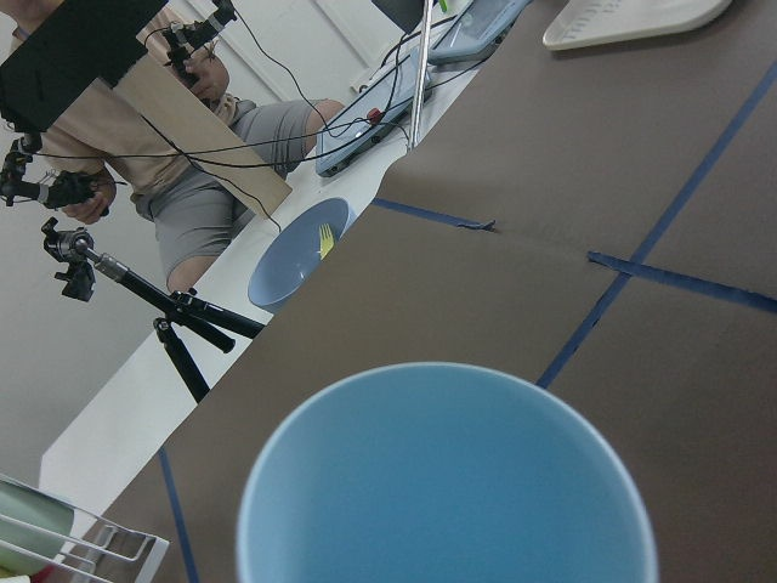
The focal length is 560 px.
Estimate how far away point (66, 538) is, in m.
0.511
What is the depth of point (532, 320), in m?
0.420
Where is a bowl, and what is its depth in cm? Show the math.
Position in the image: (289, 260)
Opposite edges: (254, 304), (339, 198)
Apparent size = sqrt((339 - 254)^2 + (304 - 198)^2) = 136 px
True size: about 19.6 cm
Distance = focal length * true size / apparent size = 560 * 19.6 / 136 = 80.7 cm
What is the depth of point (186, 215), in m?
1.470
